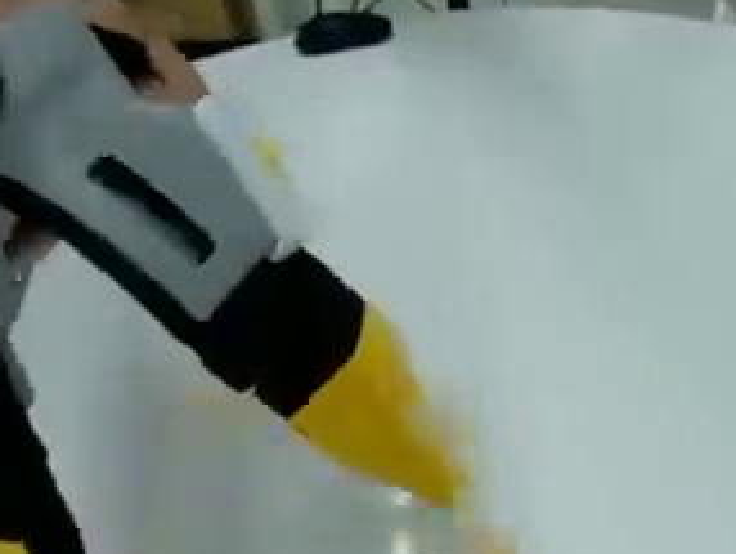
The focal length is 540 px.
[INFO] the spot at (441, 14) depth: 0.602 metres
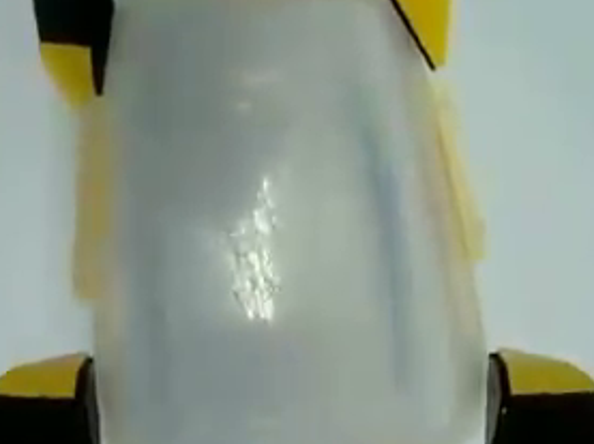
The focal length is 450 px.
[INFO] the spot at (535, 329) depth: 0.196 metres
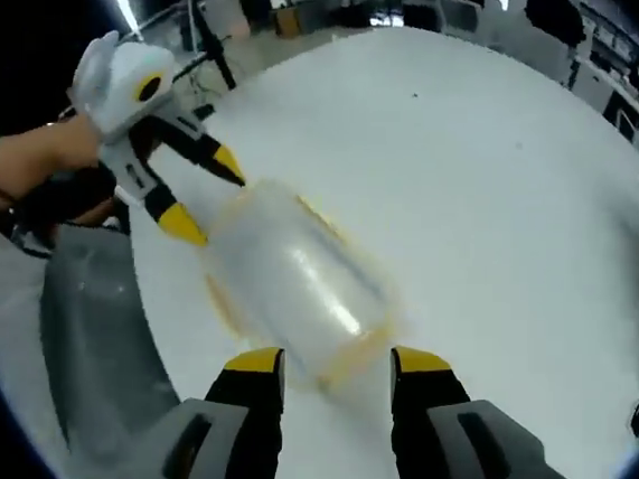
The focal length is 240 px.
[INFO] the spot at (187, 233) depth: 0.180 metres
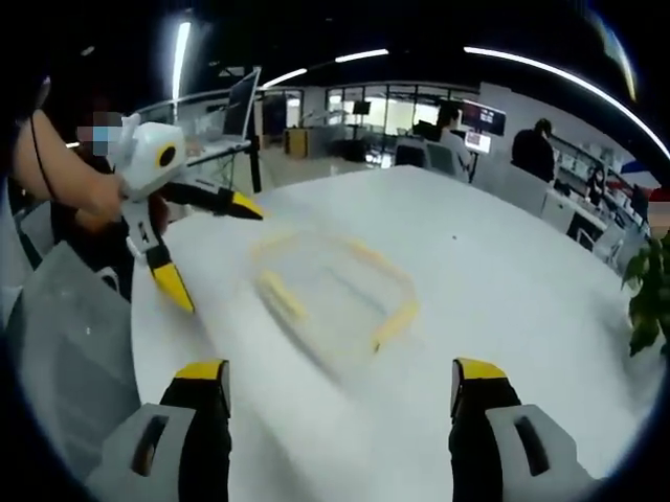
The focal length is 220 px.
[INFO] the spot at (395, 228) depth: 0.456 metres
